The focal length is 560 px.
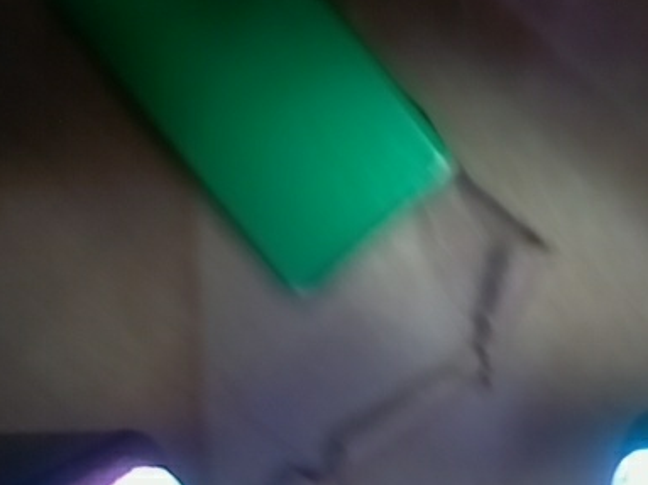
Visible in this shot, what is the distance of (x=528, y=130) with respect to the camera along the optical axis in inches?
3.84

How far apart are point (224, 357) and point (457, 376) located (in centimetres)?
4.2

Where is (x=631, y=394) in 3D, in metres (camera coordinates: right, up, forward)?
(0.057, -0.028, 0.097)

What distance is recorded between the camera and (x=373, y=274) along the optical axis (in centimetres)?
9.8

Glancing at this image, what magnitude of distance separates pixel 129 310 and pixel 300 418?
0.116ft

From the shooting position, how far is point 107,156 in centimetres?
9.9

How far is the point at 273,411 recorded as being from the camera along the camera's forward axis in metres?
0.099

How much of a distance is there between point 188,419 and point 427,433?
0.043 meters

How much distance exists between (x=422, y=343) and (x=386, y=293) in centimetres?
1.1

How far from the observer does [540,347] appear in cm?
9.8

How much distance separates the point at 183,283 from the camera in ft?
0.324

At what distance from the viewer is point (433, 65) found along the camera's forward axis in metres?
0.098

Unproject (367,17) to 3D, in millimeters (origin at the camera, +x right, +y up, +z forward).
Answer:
(8, 39, 98)

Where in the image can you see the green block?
[239,93]

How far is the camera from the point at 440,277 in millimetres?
98

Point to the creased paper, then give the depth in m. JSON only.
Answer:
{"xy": [483, 315], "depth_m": 0.098}
